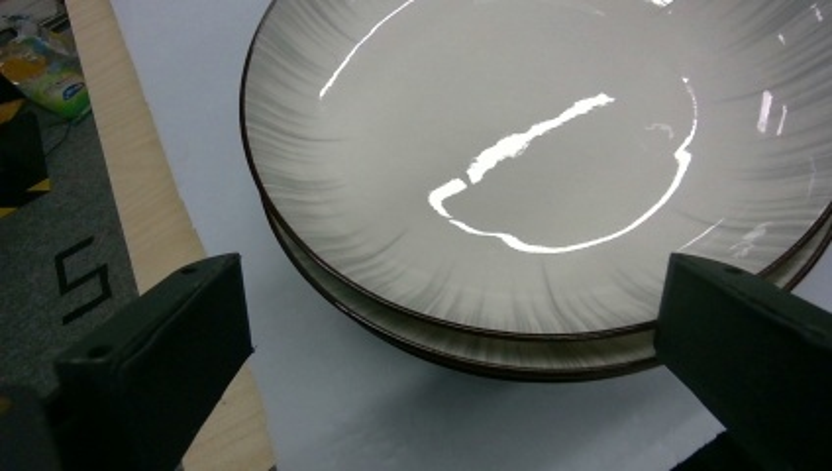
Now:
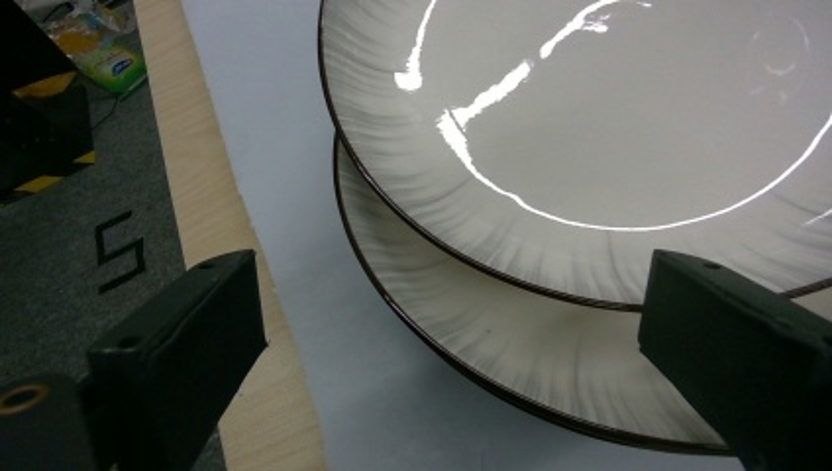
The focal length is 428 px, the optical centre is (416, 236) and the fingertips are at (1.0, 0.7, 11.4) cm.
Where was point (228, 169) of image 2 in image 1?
[170, 179]
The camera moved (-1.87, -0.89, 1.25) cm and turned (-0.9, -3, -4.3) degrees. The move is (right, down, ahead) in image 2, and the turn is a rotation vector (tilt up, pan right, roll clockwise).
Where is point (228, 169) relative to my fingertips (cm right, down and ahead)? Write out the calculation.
Same point in image 1: (170, 179)
Lens distortion: small
Without the rotation = (170, 179) rotated by (0.9, 3, 4.3) degrees = (203, 157)
Disparity in x = 203 − 228 = -25 px
Pixels from centre = 203 − 416 = -213 px
Depth = (focal length × move right − pixels from centre × move ahead) ÷ disparity = (428 × (-1.87) − (-213) × 1.25) ÷ (-25) = (-800.36 − (-266.25)) ÷ (-25) = -534.11 ÷ (-25) = 21.4 cm
Right of the camera = (x − centre x) × depth ÷ focal length = (228 − 416) × 21.4 ÷ 428 = -9.4 cm
Down from the camera = (y − centre y) × depth ÷ focal length = (169 − 236) × 21.4 ÷ 428 = -3.4 cm
From the fingertips = (right, down, depth) − fingertips = (-9.4, -3.4, 21.4) − (1.0, 0.7, 11.4) = (-10.4, -4.1, 10.0) cm
Between the fingers? no
